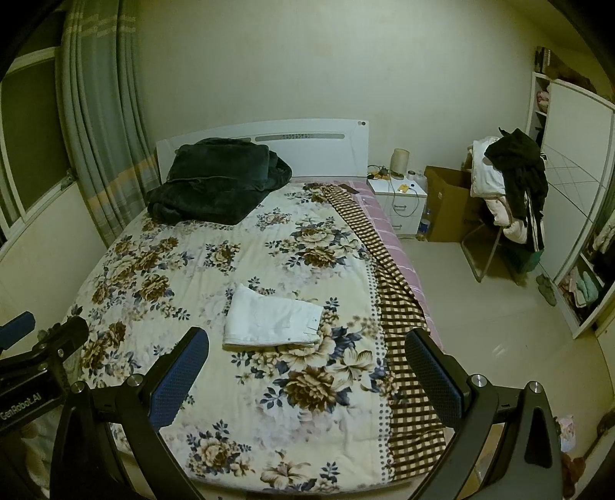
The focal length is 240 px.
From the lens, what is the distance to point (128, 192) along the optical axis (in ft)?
4.561

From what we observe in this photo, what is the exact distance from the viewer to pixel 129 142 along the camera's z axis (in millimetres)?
1268

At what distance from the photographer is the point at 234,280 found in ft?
3.073

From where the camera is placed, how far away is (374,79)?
4.359 ft

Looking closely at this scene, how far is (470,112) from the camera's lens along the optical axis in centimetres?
139.4

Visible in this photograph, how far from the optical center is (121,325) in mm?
732

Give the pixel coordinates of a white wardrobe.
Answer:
(577, 173)

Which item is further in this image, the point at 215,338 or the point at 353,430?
the point at 215,338

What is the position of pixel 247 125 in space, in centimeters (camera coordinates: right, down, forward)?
(-44.0, -101.6, 151.8)

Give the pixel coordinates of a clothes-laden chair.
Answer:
[507, 200]

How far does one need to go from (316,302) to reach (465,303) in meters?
1.247

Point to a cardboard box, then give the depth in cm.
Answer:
(450, 200), 159.0 cm

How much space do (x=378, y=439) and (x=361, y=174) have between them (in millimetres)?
1764

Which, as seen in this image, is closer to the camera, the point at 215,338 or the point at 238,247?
the point at 215,338

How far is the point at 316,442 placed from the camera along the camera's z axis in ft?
1.645

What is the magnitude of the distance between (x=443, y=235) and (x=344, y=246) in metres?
1.290

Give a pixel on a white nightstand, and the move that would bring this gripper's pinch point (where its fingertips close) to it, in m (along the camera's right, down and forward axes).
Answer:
(400,204), offset (0.710, -0.468, 1.521)

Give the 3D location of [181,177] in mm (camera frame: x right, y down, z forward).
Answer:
(-787, -529, 1272)

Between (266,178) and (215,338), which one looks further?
(266,178)

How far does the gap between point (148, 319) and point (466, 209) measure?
2.243 metres

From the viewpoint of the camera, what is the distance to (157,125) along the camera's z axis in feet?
4.717

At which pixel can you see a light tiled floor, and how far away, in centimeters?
[481,327], 123.1 centimeters
